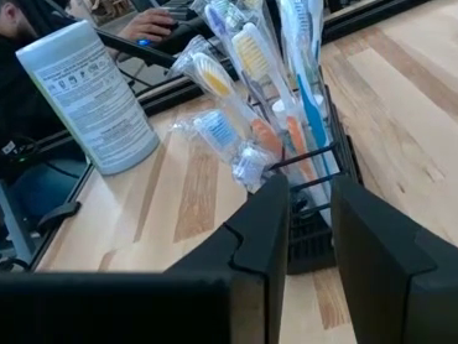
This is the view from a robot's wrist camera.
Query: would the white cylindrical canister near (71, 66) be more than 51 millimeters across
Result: yes
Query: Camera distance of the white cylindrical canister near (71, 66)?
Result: 537 millimeters
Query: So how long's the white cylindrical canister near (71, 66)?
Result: 211 millimeters
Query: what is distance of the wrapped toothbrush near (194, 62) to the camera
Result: 226 millimeters
